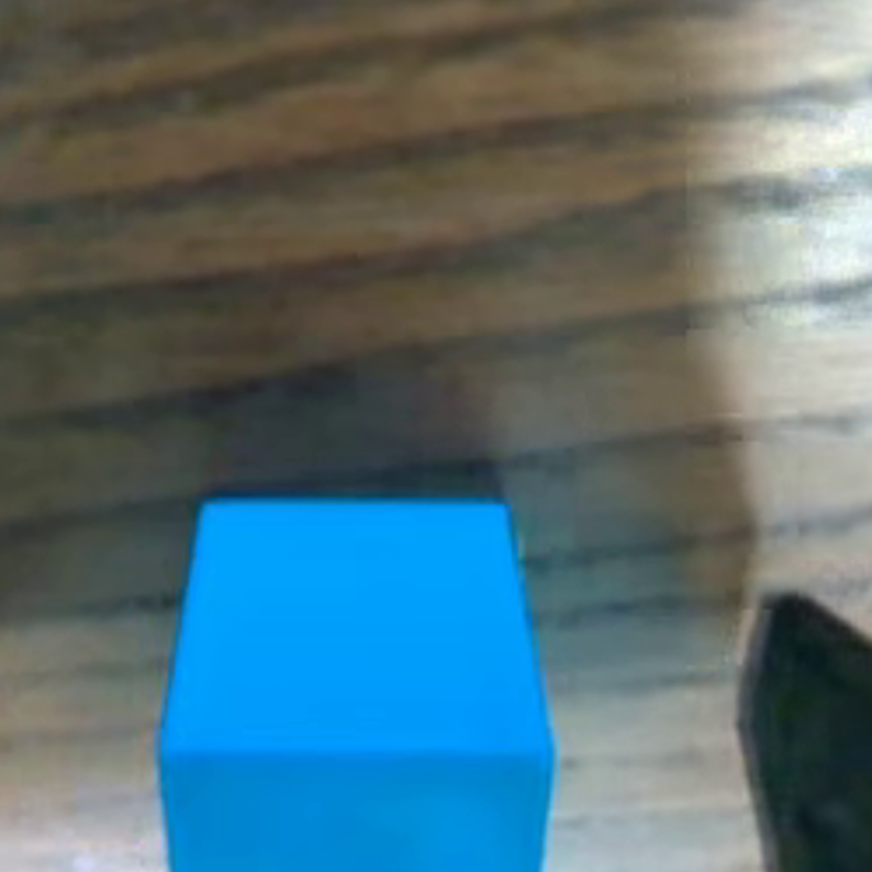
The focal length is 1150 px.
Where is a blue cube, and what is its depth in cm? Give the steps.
Pixel: (355, 747)
Endpoints: (166, 709), (544, 709)
Size in the image = 544 - 166 = 378 px
Real size: about 2.5 cm
Depth = focal length * real size / size in the image = 1150 * 2.5 / 378 = 7.6 cm
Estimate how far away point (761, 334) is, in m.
0.088
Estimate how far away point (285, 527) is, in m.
0.090
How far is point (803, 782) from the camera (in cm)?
7.2
